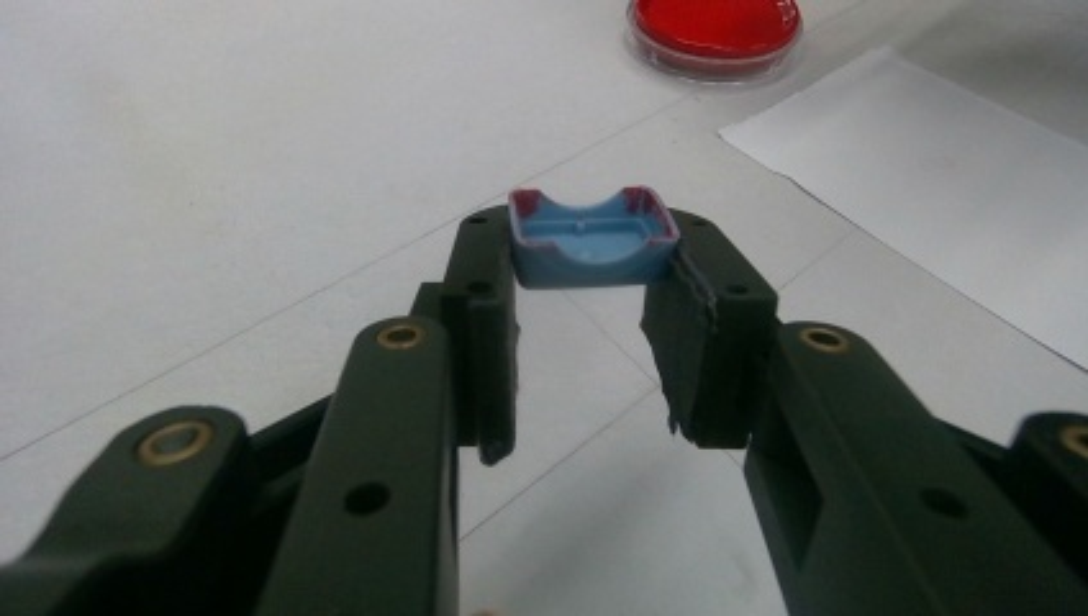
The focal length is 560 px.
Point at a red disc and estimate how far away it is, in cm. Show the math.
Pixel: (712, 29)
Opposite edges: (642, 29), (799, 29)
Size in the image = 799 − 642 = 157 px
True size ≈ 7.0 cm
Distance from the camera = focal length × true size ÷ size in the image = 560 × 7.0 ÷ 157 = 25.0 cm
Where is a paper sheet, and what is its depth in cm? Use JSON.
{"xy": [945, 173], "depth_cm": 21.1}
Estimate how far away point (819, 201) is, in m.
0.204
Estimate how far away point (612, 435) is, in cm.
15.2
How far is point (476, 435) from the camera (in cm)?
8.9
